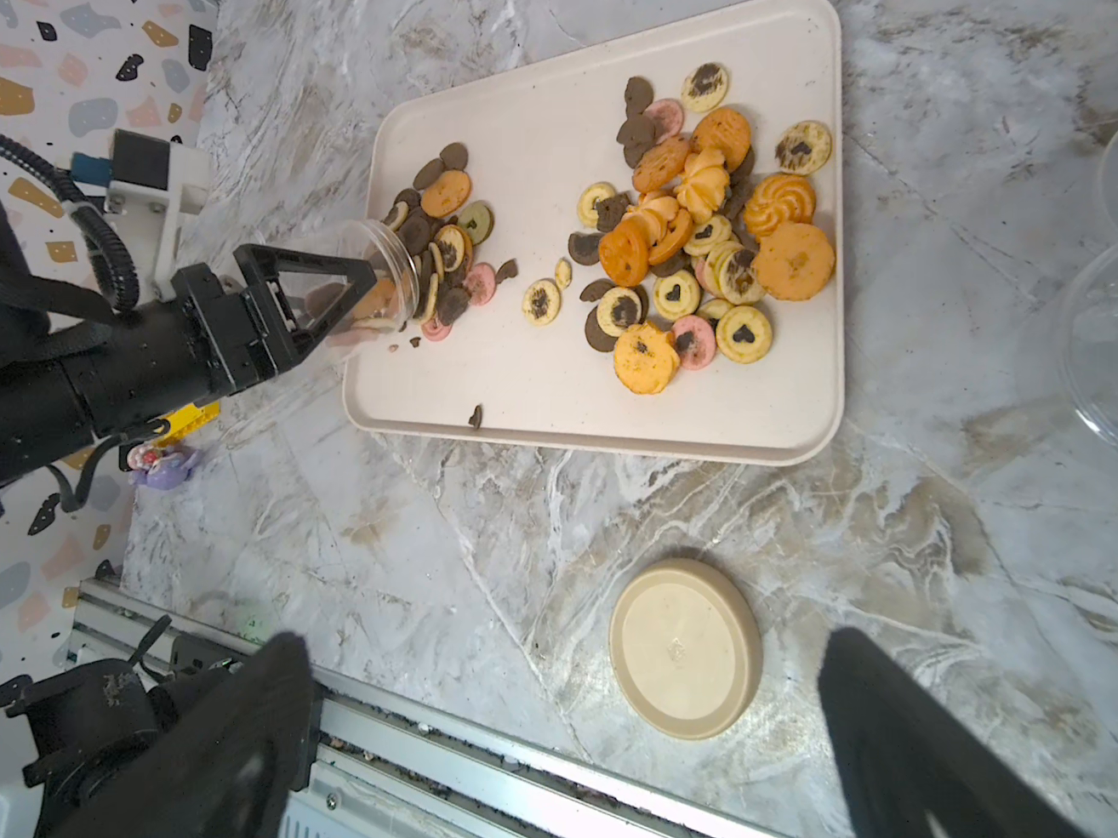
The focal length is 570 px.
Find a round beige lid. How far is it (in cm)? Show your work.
Pixel: (684, 638)
Edges: (620, 682), (752, 616)
Size in pixels = √((752 - 620)² + (682 - 616)²) = 148 px
Real size ≈ 8.3 cm
Distance from the camera = focal length · real size / size in pixels = 570 · 8.3 / 148 = 32.0 cm
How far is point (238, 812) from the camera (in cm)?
8.0
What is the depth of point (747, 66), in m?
0.364
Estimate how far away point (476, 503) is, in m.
0.411
